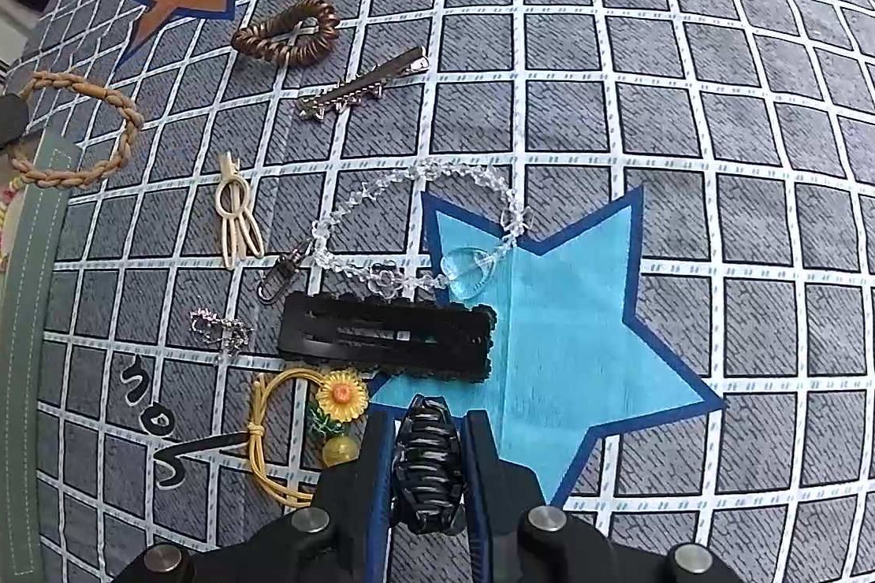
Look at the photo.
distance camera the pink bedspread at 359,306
Not in this picture
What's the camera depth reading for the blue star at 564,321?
16.9 cm
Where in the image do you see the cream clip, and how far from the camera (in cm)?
236,210, 20.5 cm
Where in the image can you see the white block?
White block not found
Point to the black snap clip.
386,332
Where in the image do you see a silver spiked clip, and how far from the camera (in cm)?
359,84, 20.1 cm
